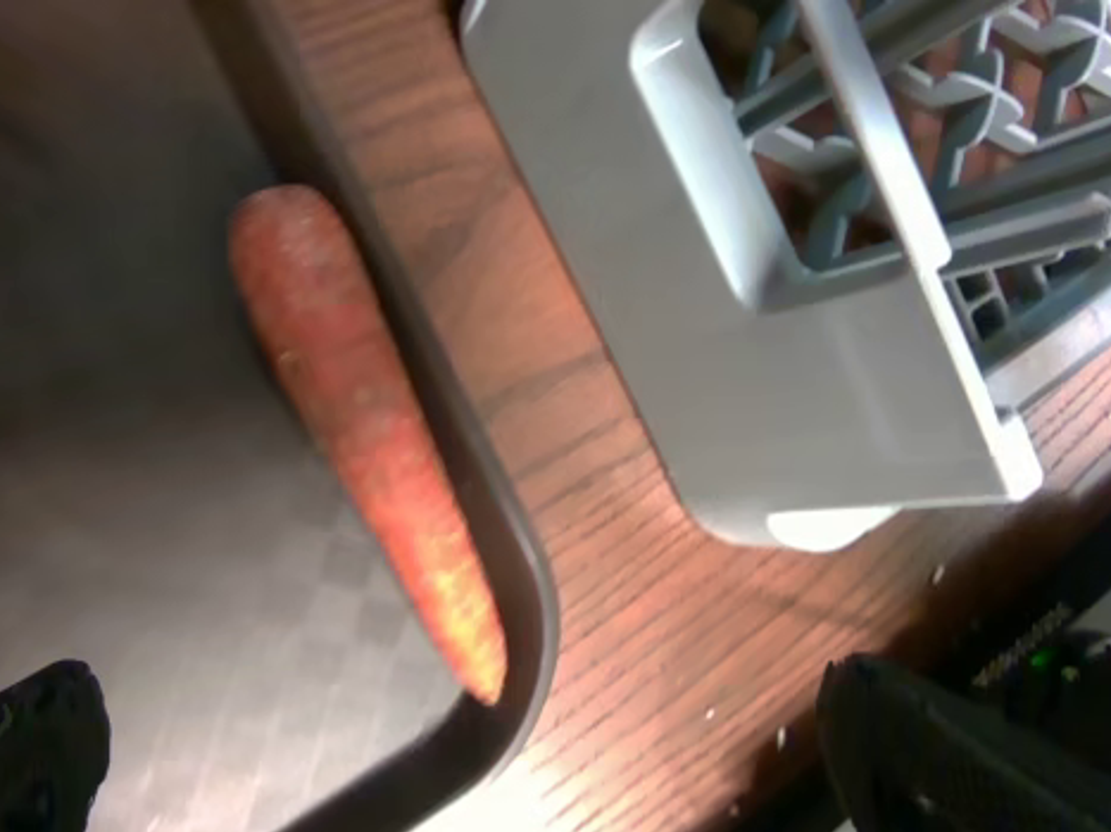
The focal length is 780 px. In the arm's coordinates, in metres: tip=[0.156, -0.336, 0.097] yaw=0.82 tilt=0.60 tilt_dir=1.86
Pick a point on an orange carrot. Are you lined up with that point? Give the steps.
Orange carrot: pixel (305, 288)
Going straight down, the gripper lands at: (319, 583)
Offset right in the image ≈ -0.008 m
Offset up in the image ≈ 0.068 m
Image right, in the arm's axes = (cos(yaw), sin(yaw)) = (cos(0.82), sin(0.82)) = (0.682, 0.731)
Image up, in the arm's axes = (-sin(yaw), cos(yaw)) = (-0.731, 0.682)
Move = offset right × image right + offset up × image up = -0.008 × (0.682, 0.731) + 0.068 × (-0.731, 0.682) = (-0.055, 0.041) m
Target = tip + move = (0.156, -0.336) + (-0.055, 0.041) = (0.101, -0.295) m
Length of the move = √((-0.055)² + 0.041²) = 0.069 m
Lined up (within 0.02 m)? 0.069 ≥ 0.02, so no
